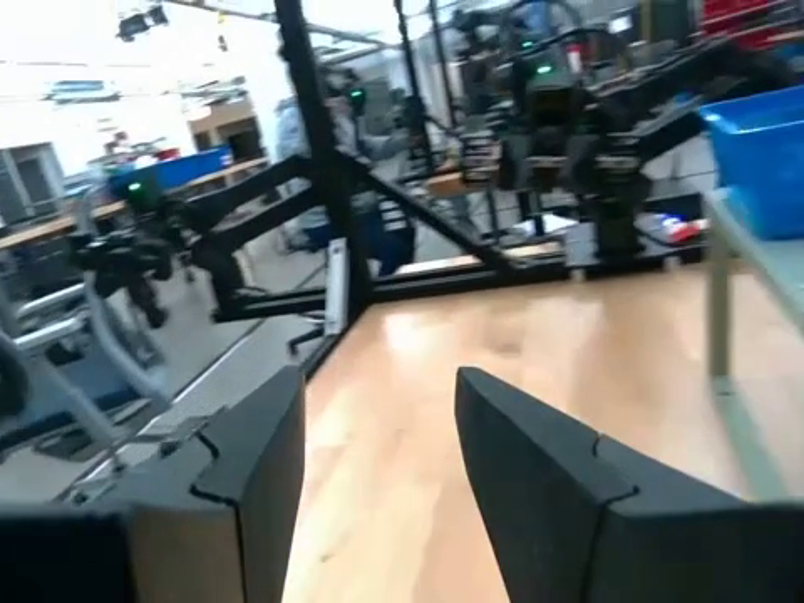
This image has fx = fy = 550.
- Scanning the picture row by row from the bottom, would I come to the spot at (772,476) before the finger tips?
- Yes.
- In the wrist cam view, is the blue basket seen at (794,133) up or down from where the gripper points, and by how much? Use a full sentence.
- In the end effector frame, the vertical misalignment between the approach axis and the blue basket seen at (794,133) is 3.9 centimetres up.
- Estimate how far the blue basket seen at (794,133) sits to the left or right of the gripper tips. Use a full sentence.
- The left/right gap between the gripper fingers and the blue basket seen at (794,133) measures 19.4 centimetres to the right.
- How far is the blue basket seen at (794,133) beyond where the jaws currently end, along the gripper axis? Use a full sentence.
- The blue basket seen at (794,133) lies ahead of the gripper tips, along the gripper axis, by 15.6 centimetres.
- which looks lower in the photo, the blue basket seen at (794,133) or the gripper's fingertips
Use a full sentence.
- In the photo, the gripper's fingertips appear lower than the blue basket seen at (794,133).
